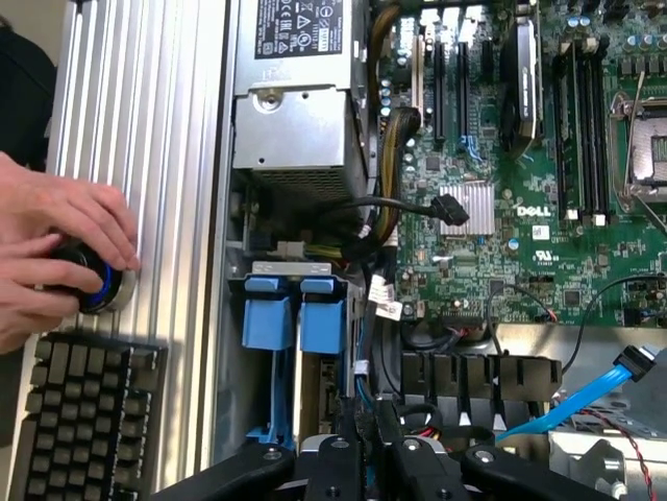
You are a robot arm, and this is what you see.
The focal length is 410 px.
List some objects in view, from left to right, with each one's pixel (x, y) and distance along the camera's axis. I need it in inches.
black keyboard: [89, 432], 14.1 in
metal power supply: [301, 108], 8.9 in
black power connector: [445, 208], 11.1 in
green motherboard: [455, 53], 14.5 in
silver heat sink: [477, 199], 13.5 in

